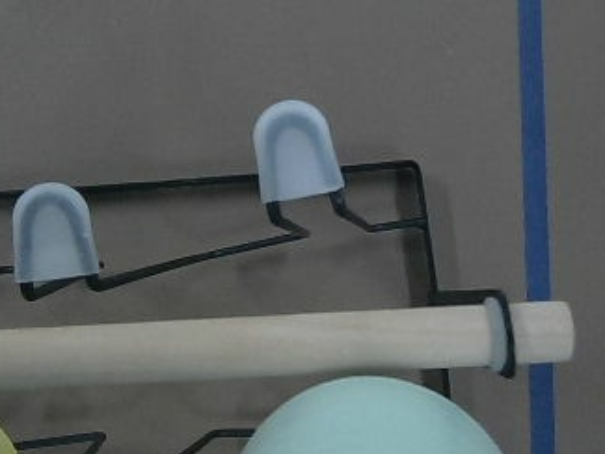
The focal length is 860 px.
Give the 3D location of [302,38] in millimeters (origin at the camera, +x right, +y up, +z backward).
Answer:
(0, 83, -379)

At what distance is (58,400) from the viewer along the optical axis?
0.371m

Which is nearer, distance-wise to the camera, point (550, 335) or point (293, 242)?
point (550, 335)

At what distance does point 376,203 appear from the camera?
374 millimetres

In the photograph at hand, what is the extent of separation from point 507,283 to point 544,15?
119mm

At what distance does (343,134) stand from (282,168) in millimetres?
162

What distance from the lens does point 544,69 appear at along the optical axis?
0.374 m

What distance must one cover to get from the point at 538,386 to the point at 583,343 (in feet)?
0.086

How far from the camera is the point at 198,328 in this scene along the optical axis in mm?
197

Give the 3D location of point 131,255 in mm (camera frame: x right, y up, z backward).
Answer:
(-74, -12, -375)

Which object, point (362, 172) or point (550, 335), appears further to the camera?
point (362, 172)

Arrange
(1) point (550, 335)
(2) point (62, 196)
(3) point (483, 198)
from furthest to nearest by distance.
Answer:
1. (3) point (483, 198)
2. (2) point (62, 196)
3. (1) point (550, 335)

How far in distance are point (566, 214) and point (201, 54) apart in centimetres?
17.3

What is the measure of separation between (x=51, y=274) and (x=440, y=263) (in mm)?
196

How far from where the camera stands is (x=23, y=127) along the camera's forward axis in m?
0.382

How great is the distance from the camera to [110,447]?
0.369m

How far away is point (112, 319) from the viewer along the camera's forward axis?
373 millimetres

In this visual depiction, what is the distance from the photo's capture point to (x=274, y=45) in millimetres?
379

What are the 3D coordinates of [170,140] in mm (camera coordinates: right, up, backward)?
(-58, 38, -379)

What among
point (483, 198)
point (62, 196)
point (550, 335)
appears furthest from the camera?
point (483, 198)

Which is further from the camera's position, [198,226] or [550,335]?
[198,226]

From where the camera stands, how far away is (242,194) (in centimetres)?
37.7

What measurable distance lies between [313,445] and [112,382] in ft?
0.195
